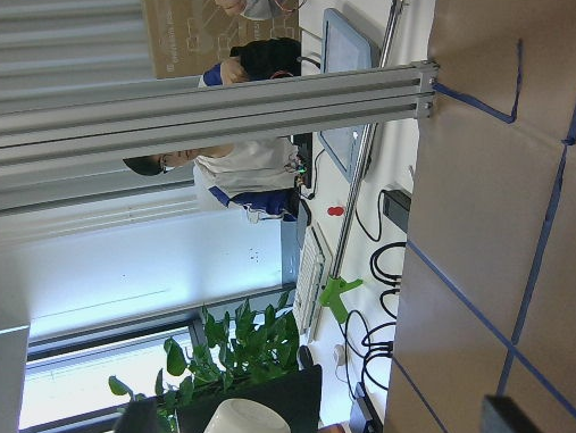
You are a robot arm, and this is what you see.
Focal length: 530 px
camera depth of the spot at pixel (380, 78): 0.62 metres
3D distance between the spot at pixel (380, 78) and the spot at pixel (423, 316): 0.37 metres
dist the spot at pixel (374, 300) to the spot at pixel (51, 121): 0.80 metres
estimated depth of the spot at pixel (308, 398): 1.14 metres
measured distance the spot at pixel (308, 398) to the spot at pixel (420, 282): 0.49 metres
